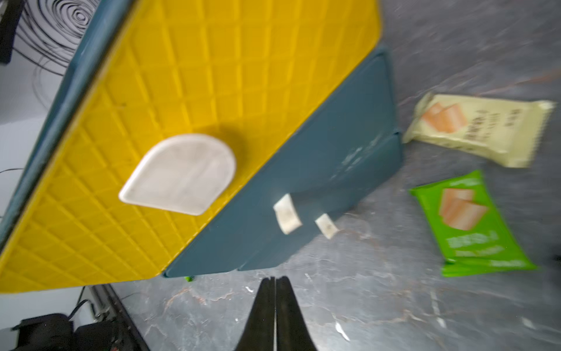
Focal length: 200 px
From the fingertips, how would one move along the gripper's axes to arrive at the cream packet at (493, 128)? Answer: 0.18 meters to the right / 0.05 meters up / 0.10 meters forward
How far does the green packet at (480, 247) sit from the gripper fingertips? Answer: roughly 0.16 meters
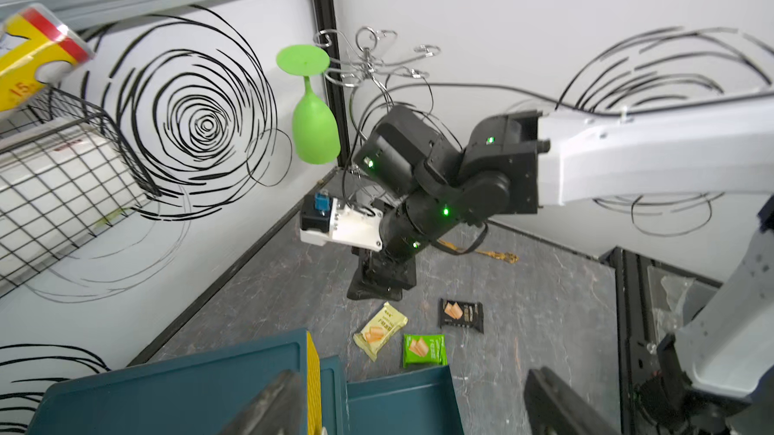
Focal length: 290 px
From the fingertips, how would one move along the gripper's axes to arrive at the blue tray at (405, 423)? Answer: 0.01 meters to the left / 0.36 meters down / 0.19 meters forward
How far does the green packet sit from the gripper fingertips? Answer: roughly 0.42 meters
